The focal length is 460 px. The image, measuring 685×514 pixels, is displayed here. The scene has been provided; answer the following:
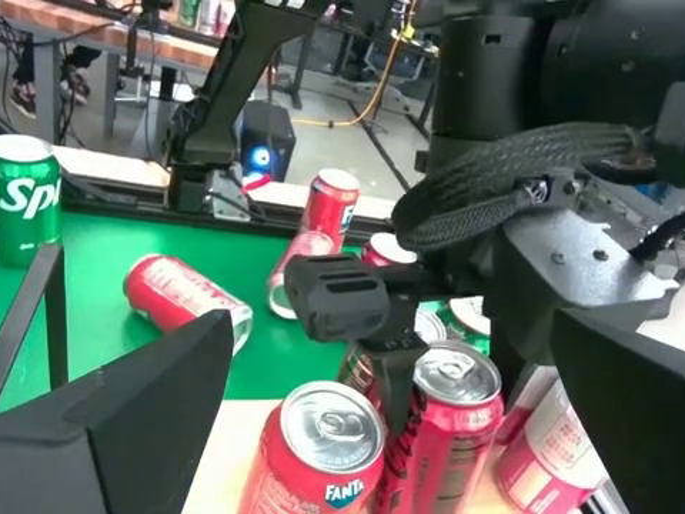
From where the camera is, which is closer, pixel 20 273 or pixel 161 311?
pixel 161 311

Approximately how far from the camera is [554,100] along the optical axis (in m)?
0.16

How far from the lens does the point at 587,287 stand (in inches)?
6.16

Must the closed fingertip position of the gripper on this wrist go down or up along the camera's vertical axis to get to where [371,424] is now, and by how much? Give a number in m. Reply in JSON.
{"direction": "down", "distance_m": 0.069}

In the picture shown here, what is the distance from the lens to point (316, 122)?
12.002ft

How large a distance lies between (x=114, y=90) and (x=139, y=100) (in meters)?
0.17

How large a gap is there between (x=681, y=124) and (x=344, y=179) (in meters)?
0.50

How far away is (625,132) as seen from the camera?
0.14 meters

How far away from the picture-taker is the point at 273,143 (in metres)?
2.16

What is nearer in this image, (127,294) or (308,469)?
(308,469)

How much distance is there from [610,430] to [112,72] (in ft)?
8.84

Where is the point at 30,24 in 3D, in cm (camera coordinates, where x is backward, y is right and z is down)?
(-130.2, -86.6, -64.5)

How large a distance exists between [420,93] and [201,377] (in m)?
5.03

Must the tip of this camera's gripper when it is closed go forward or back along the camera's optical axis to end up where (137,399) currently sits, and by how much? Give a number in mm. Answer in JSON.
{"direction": "back", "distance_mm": 41}

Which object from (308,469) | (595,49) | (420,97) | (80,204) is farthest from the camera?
(420,97)

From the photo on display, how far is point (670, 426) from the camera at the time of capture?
0.07m

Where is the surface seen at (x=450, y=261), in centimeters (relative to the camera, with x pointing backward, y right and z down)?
(-20.0, 4.7, 0.2)

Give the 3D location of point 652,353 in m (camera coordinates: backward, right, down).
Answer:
(-0.079, 0.054, 0.017)

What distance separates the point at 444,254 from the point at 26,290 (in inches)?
7.99

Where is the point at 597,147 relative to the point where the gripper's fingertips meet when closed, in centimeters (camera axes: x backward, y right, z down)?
(-3.3, 6.6, -5.2)

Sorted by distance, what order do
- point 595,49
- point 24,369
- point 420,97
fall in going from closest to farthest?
1. point 595,49
2. point 24,369
3. point 420,97

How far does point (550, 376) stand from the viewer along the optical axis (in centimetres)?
35.7

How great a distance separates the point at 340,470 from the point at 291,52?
4437 mm

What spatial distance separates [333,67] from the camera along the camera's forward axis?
15.189 feet

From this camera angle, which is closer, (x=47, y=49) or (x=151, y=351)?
(x=151, y=351)

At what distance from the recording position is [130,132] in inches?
93.76

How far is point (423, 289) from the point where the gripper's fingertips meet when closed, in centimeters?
10.7
